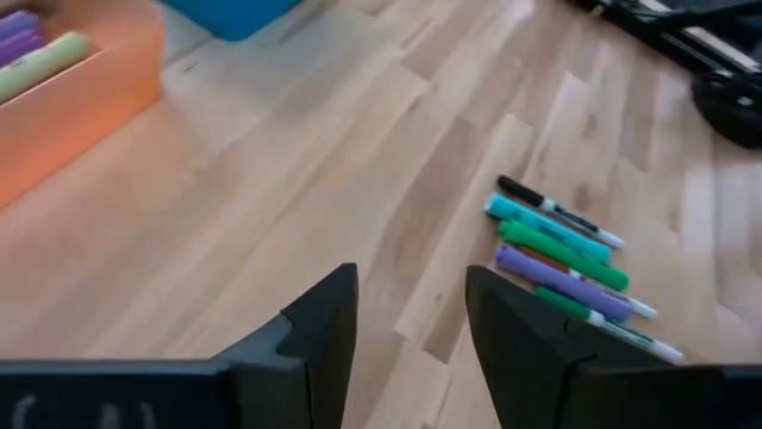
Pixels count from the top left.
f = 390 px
In this image, how far are the gripper's fingertips from the green marker @ column 517, row 234 (cm)? No need to be exact.
Answer:
24
Before approaching the orange bin @ column 56, row 119, how far must I move horizontally and vertically to be lined up (cm)? No need to be exact.
Answer:
21 to the left; 3 up
Project the fingertip-to-blue bin @ column 226, row 25 vector onto the approach axis: how long is it (cm)? No need to be exact.
Answer:
28
Are my finger tips less than 40 centimeters off from the teal marker @ column 501, row 207?
Answer:
yes
My fingers vs the blue bin @ column 226, row 25: how far apart, left to right (cm)? No need to be exact.
Answer:
15 to the left
In gripper-forward terms, how far away is the orange bin @ column 56, row 119 from the tips (cm)? No need to be exact.
Answer:
14
What's the gripper-frame vertical offset between the gripper's line and the blue bin @ column 226, row 25 (cm)? No need to be exact.
Answer:
10 up
